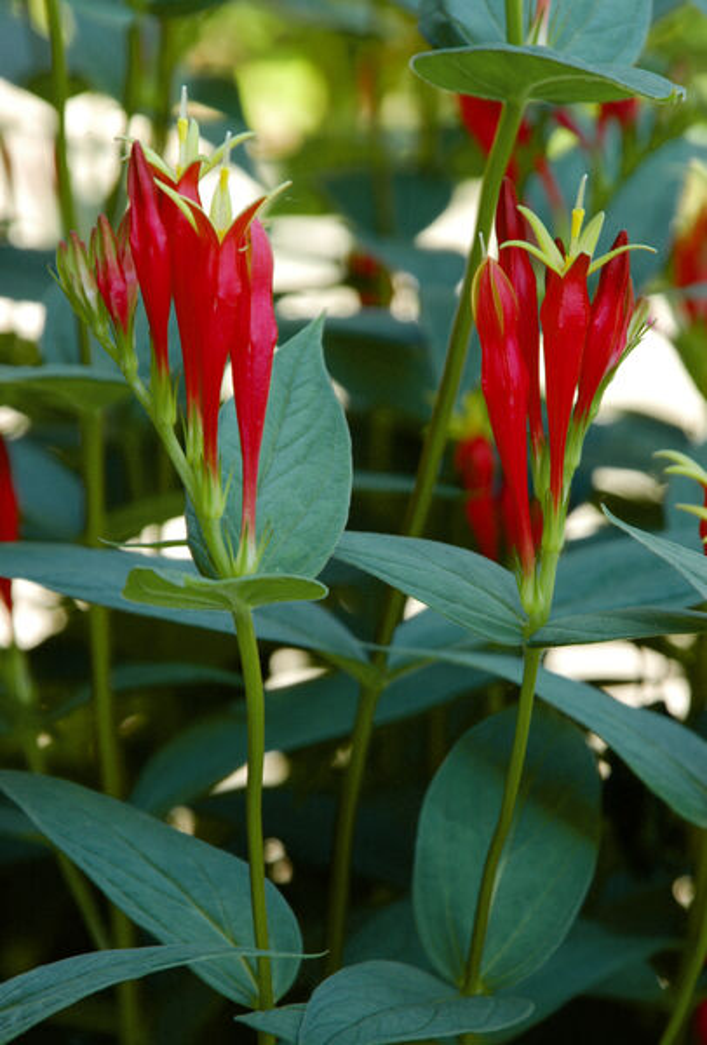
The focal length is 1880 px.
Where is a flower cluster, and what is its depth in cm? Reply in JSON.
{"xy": [201, 302], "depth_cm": 22.9}
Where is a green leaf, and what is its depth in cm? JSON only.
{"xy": [286, 730], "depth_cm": 30.6}
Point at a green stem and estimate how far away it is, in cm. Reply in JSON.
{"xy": [411, 526], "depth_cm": 27.2}
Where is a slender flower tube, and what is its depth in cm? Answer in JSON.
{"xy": [255, 366], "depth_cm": 23.4}
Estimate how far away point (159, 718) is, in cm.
42.1
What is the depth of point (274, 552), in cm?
24.3
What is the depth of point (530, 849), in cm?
27.1
